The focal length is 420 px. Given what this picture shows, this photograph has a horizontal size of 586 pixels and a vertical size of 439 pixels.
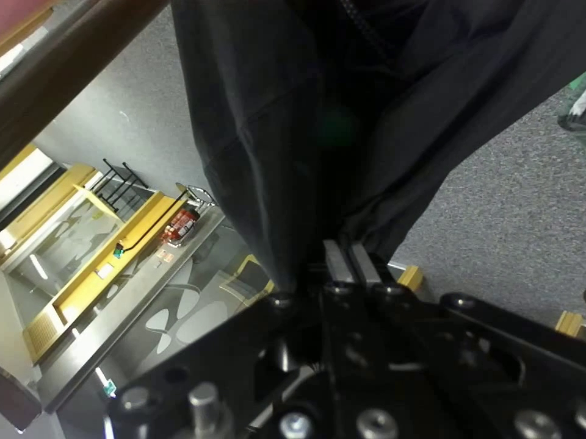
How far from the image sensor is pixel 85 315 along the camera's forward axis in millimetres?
5019

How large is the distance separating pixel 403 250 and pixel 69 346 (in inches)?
158.15

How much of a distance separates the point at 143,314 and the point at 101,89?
2.479 meters

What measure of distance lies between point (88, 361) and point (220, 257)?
1780 mm

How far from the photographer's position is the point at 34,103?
26.0cm

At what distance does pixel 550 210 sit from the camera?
6.147ft

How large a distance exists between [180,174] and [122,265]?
137.6 centimetres

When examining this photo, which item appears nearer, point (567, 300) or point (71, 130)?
point (567, 300)

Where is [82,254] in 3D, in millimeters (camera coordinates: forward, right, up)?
(6411, -3341, -558)

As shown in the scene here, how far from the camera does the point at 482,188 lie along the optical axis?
201.9 centimetres

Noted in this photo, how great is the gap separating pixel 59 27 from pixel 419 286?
10.628 feet

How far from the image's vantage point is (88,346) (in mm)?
4461

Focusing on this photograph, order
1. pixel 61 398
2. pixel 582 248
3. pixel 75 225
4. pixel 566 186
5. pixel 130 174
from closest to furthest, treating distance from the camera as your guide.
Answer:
pixel 566 186 < pixel 582 248 < pixel 61 398 < pixel 130 174 < pixel 75 225

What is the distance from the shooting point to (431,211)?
7.896 feet

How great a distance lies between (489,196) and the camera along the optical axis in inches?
79.61

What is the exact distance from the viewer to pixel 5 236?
7659 mm

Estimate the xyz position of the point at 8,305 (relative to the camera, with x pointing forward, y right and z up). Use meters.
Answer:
(5.919, -4.223, -1.286)

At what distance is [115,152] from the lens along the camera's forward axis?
242.96 inches

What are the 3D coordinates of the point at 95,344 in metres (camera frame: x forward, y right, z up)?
(4.425, -2.160, -1.373)

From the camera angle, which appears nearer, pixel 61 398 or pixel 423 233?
pixel 423 233

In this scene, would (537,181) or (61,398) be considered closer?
(537,181)

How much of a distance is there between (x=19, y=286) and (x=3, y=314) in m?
1.114

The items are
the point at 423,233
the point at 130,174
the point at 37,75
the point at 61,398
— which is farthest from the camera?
the point at 130,174
